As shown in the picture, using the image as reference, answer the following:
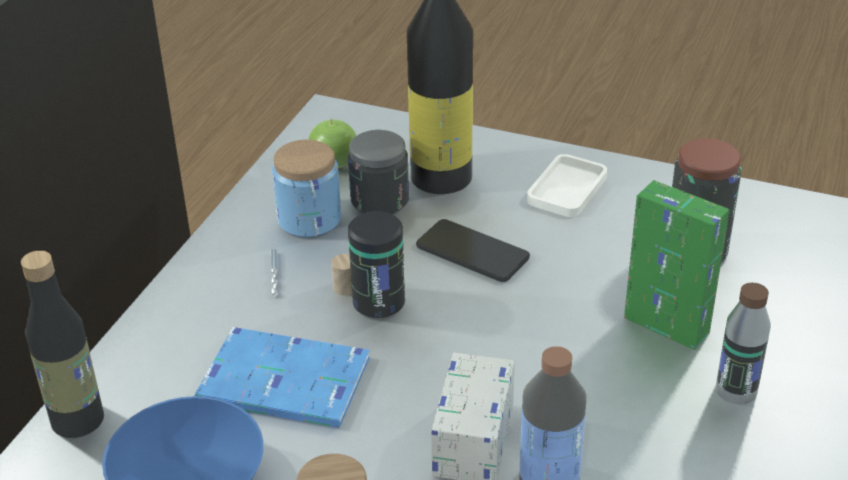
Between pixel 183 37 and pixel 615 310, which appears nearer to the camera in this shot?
pixel 615 310

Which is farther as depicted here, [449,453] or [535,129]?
[535,129]

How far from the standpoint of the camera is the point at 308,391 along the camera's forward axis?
1461 millimetres

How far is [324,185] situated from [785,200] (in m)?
0.64

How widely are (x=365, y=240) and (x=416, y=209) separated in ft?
0.86

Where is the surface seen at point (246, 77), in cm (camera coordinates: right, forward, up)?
(-46.0, 331.0, 42.1)

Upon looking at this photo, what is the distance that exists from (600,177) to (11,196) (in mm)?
826

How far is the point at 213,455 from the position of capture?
139.6 centimetres

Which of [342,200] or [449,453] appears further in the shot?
[342,200]

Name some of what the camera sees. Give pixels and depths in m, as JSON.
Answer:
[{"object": "box", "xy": [675, 263], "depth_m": 1.471}, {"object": "jar", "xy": [378, 172], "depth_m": 1.696}]

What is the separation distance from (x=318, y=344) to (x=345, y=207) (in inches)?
11.56

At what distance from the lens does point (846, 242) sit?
1.68 meters

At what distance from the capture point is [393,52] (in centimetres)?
340.1

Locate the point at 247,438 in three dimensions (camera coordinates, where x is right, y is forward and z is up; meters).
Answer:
(-0.192, 1.387, -0.216)

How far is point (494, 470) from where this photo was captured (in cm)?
134.7

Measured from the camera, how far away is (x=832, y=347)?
4.995 feet

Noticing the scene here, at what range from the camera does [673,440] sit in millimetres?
1408

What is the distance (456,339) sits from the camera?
60.82 inches
